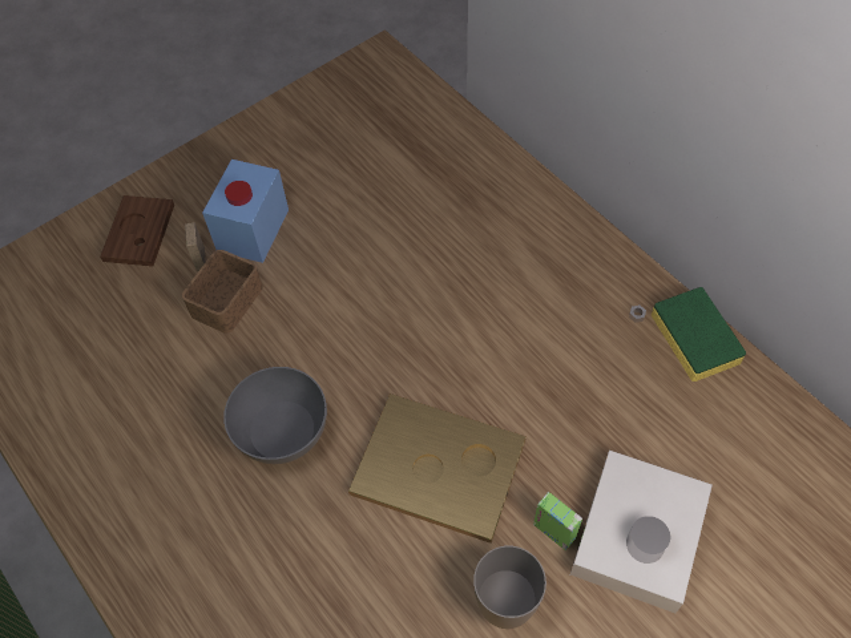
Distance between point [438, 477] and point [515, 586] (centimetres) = 13.0
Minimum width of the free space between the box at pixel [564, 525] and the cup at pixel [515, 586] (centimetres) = 4.1
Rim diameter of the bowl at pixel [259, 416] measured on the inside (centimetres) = 9.8
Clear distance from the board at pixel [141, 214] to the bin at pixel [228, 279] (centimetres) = 7.5
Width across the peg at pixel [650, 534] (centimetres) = 3.5
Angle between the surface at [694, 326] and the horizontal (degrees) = 0
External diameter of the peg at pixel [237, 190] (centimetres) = 2.9
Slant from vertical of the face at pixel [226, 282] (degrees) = 90
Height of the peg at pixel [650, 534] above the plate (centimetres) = 2.8
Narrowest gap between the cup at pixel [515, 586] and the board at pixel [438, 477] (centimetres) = 2.8
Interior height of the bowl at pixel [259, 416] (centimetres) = 4.3
